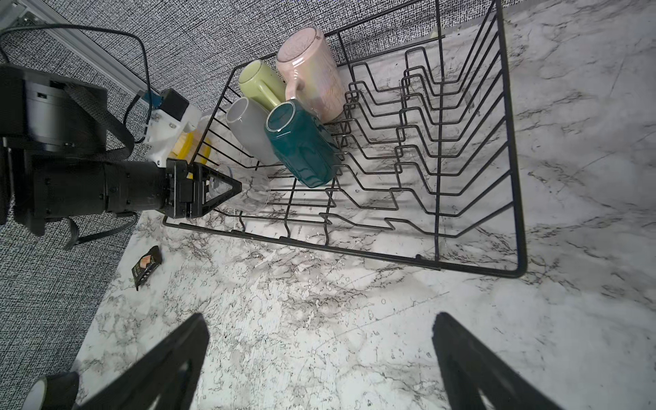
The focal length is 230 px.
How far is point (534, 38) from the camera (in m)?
0.334
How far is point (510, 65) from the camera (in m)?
0.334
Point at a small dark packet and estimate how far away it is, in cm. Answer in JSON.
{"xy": [149, 262], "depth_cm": 53.1}
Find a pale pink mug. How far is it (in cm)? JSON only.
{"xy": [306, 66], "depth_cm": 32.6}
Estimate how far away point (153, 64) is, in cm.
64.2
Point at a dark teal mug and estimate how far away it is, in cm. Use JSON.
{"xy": [304, 146], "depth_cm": 29.0}
